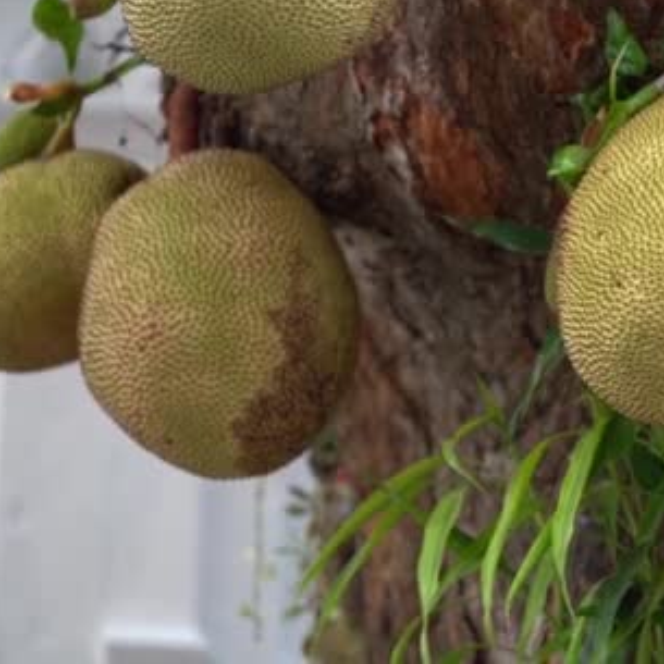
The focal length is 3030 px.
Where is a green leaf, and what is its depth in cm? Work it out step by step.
Position in the image: (508, 523)
Edges: (490, 641), (551, 436)
Apparent size = √((551 - 490)² + (641 - 436)²) = 214 px
True size ≈ 19.8 cm
Distance = focal length · true size / apparent size = 3030 · 19.8 / 214 = 280.3 cm
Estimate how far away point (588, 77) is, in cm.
286.9
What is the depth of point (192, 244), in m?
2.92
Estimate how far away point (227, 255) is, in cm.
291.9
